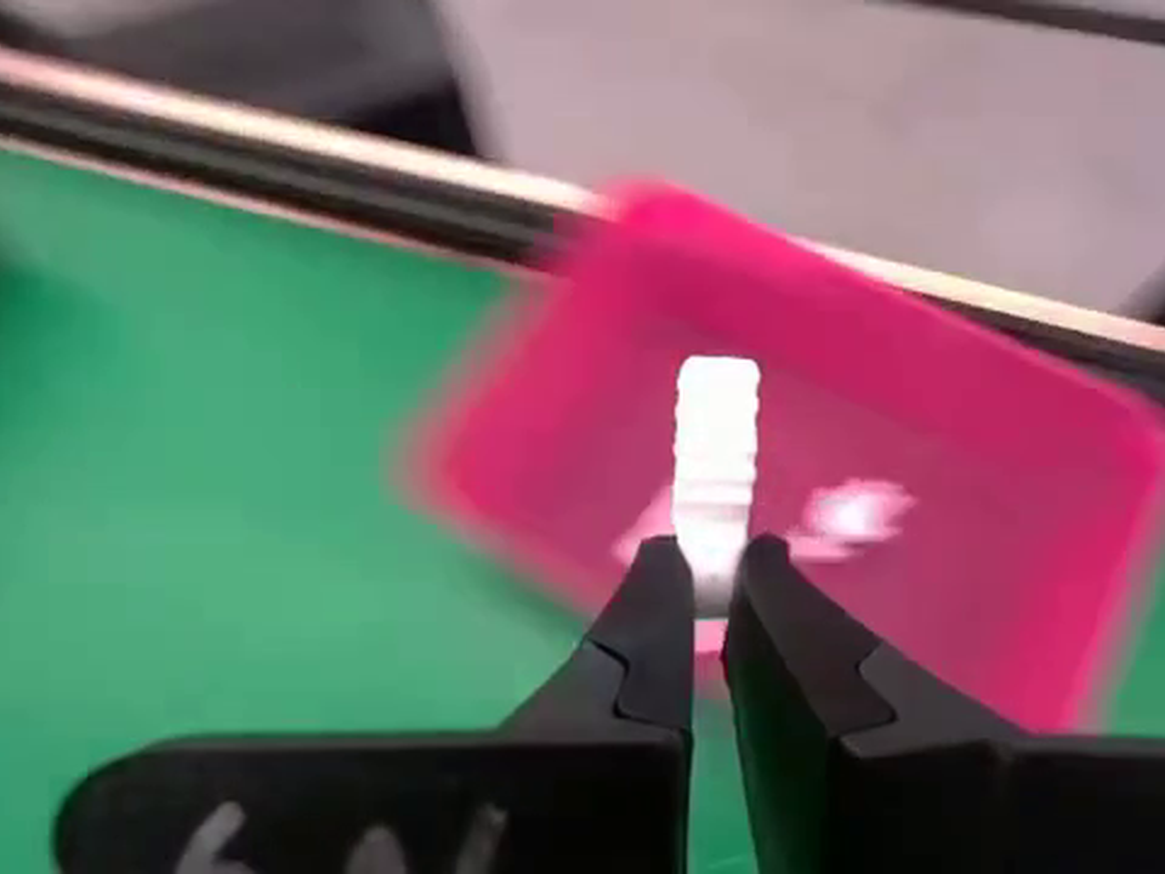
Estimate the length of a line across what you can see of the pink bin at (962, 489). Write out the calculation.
Real size ~ 19.7 cm
Opposite edges: (494, 339), (1124, 620)
Size in pixels = sqrt((1124 - 494)**2 + (620 - 339)**2) = 690 px
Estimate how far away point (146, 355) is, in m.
0.350
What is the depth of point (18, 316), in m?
0.364
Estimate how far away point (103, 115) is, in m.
0.401
